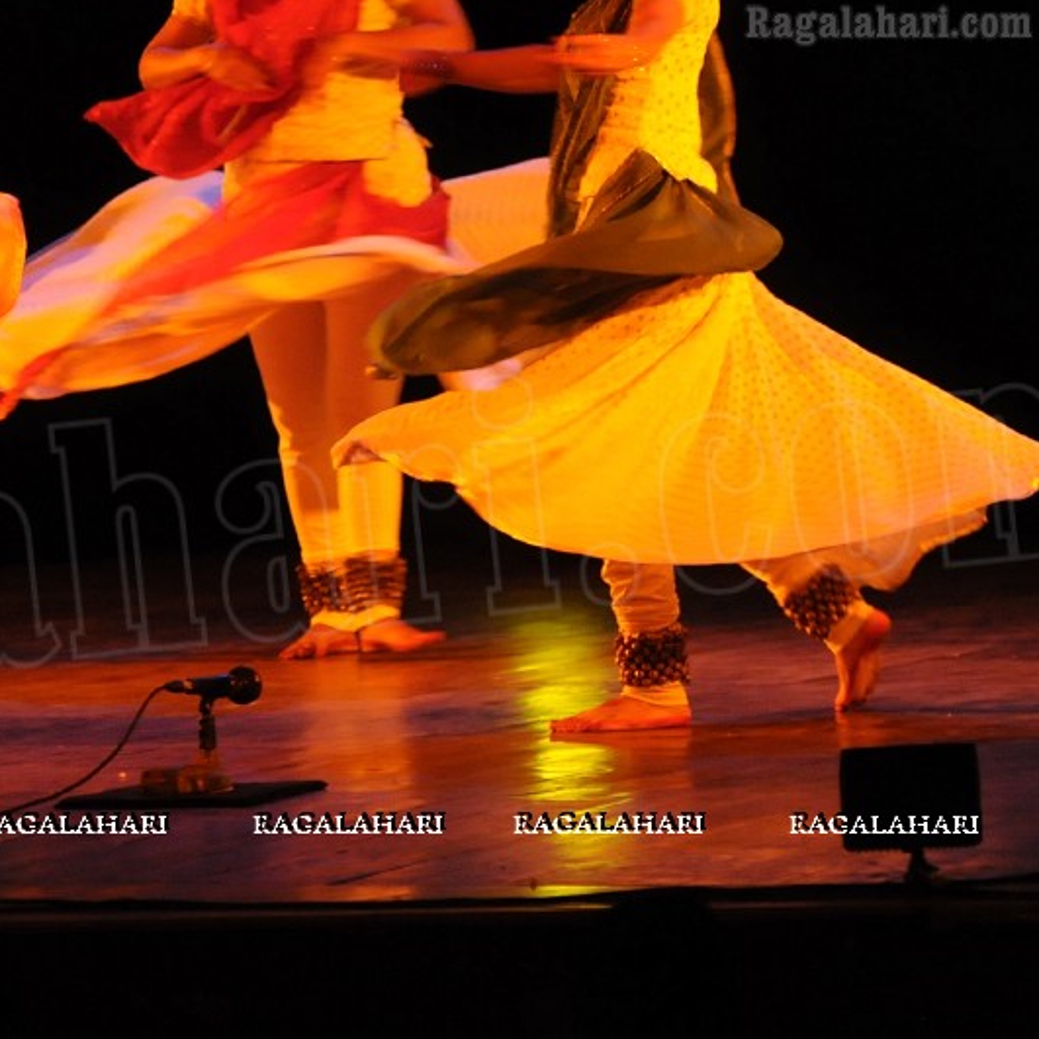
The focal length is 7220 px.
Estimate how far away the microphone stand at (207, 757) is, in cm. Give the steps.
Edges: (199, 696), (199, 795)
Actual span ≈ 14.2 cm
Span in pixels = 795 − 696 = 99 px
Distance from the camera = focal length × actual span ÷ span in pixels = 7220 × 14.2 ÷ 99 = 1035.6 cm
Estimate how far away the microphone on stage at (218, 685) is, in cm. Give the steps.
Edges: (162, 688), (263, 687)
Actual span ≈ 14.5 cm
Span in pixels = √((263 − 162)² + (688 − 687)²) = 101 px
Distance from the camera = focal length × actual span ÷ span in pixels = 7220 × 14.5 ÷ 101 = 1036.5 cm
